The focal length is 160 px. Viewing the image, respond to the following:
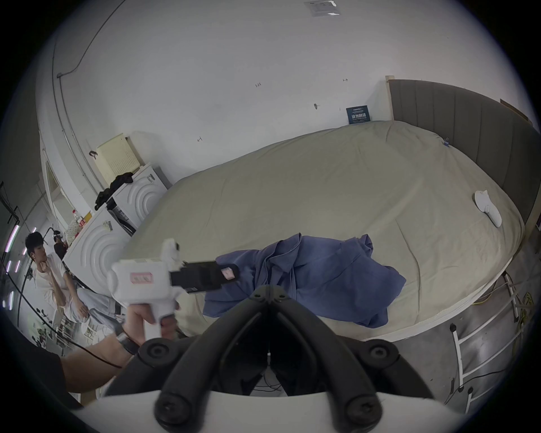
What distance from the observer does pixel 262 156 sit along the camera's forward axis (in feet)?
3.15

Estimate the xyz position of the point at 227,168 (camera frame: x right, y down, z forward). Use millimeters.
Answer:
(-294, -327, 1038)

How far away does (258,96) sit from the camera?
3.096ft

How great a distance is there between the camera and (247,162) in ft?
3.16

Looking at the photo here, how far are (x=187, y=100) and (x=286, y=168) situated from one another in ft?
3.52

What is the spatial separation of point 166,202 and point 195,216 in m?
0.59

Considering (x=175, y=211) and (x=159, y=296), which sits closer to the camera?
(x=159, y=296)

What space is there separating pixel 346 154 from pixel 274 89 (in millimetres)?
756

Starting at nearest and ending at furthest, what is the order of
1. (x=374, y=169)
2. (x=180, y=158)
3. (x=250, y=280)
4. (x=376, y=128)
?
(x=250, y=280) → (x=374, y=169) → (x=376, y=128) → (x=180, y=158)

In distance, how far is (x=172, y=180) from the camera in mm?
1523

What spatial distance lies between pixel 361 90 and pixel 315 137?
566mm

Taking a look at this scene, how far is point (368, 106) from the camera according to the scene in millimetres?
865

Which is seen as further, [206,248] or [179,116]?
[179,116]

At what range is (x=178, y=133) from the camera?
1.16m

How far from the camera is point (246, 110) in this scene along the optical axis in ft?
3.36

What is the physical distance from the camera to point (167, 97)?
3.043 ft

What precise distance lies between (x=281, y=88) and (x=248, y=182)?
0.78 meters

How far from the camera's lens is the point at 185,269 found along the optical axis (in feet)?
0.73

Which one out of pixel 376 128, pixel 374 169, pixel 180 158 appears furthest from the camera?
pixel 180 158

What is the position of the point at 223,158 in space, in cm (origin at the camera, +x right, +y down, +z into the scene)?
(-41.2, -50.9, 130.9)

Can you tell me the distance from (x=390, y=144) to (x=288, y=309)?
79.5 centimetres

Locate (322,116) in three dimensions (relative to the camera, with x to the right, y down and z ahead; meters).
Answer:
(0.384, -0.738, 0.992)

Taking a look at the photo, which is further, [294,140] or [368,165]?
[294,140]
